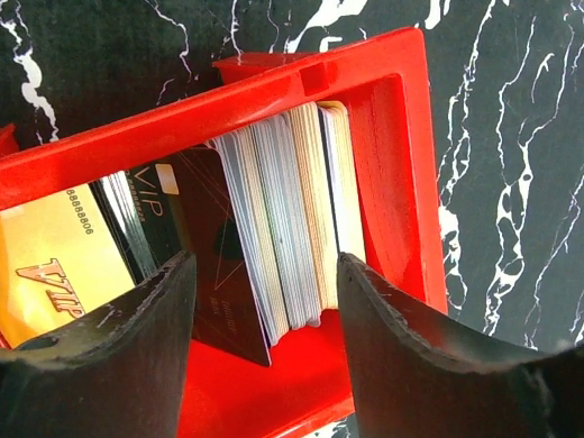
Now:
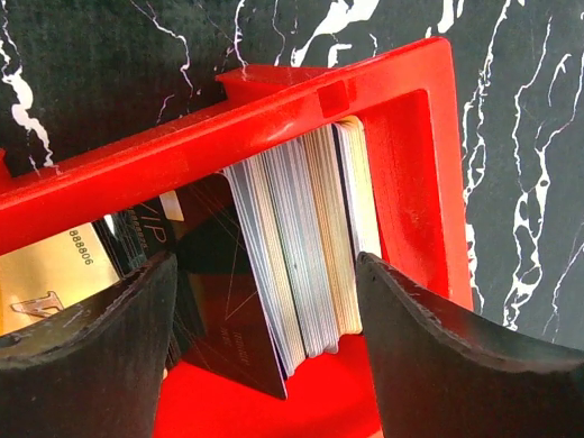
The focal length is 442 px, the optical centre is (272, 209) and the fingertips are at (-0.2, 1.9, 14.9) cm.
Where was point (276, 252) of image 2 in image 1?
[263, 227]
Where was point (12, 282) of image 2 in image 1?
[18, 245]
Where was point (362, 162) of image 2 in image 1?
[345, 145]
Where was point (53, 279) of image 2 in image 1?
[55, 245]
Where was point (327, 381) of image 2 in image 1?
[309, 350]
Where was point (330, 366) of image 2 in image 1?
[312, 337]
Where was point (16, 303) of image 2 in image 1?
[21, 268]
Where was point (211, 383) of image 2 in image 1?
[201, 353]
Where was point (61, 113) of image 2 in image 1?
[67, 93]
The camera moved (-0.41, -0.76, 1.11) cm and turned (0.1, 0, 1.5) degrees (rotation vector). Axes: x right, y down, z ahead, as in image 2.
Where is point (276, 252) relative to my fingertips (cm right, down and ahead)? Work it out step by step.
In image 1: (263, 227)
Lens distortion: small
With the camera's turn undone = (263, 227) rotated by (-0.1, 0, -1.5) degrees = (263, 228)
Parallax in y = 228 - 252 = -24 px
Pixels from centre = 228 - 209 = 19 px
Depth = (focal length · move down - pixels from centre · move ahead) / parallax = (442 · (-0.76) - 19 · 1.11) / (-24) = (-335.92 - 21.09) / (-24) = -357.01 / (-24) = 14.9 cm
Right of the camera = (x - centre x) · depth / focal length = (276 - 272) · 14.9 / 442 = 0.1 cm
Down from the camera = (y - centre y) · depth / focal length = (252 - 209) · 14.9 / 442 = 1.4 cm
From the fingertips = (right, down, depth) - fingertips = (0.1, 1.4, 14.9) - (-0.2, 1.9, 14.9) = (0.3, -0.5, 0.0) cm
Would the fingertips close on that exact spot? yes
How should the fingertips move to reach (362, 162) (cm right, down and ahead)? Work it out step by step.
In image 1: (345, 145)
Lens distortion: small
With the camera's turn undone = (345, 145) rotated by (-0.1, 0, -1.5) degrees = (343, 144)
Parallax in x = 343 - 362 = -19 px
Pixels from centre = 343 - 272 = 71 px
Depth = (focal length · move right - pixels from centre · move ahead) / parallax = (442 · (-0.41) - 71 · 1.11) / (-19) = (-181.22 - 78.81) / (-19) = -260.03 / (-19) = 13.7 cm
Right of the camera = (x - centre x) · depth / focal length = (362 - 272) · 13.7 / 442 = 2.8 cm
Down from the camera = (y - centre y) · depth / focal length = (162 - 209) · 13.7 / 442 = -1.5 cm
From the fingertips = (right, down, depth) - fingertips = (2.8, -1.5, 13.7) - (-0.2, 1.9, 14.9) = (3.0, -3.4, -1.2) cm
Would the fingertips close on that exact spot? no
